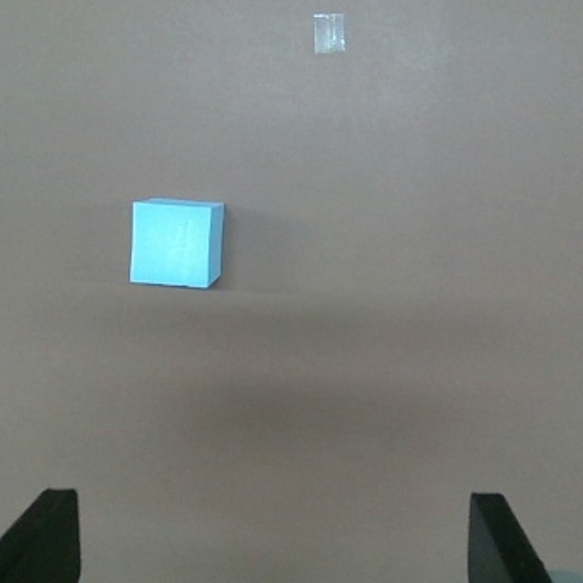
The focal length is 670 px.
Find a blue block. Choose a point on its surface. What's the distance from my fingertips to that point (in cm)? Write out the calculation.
Where the fingertips would meet: at (276, 505), depth ≈ 16.4 cm
Blue block: at (176, 243), depth ≈ 49.6 cm
Forward = object depth - fingertip depth = 49.6 - 16.4 = 33.2 cm
Right of the fingertips ≈ -9.5 cm
Down from the fingertips ≈ -7.1 cm
Distance = √(forward² + right² + down²) = √(33.2² + (-9.5)² + (-7.1)²) = 35.3 cm
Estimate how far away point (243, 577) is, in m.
0.585
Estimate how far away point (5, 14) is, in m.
0.521
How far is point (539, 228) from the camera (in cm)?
53.9
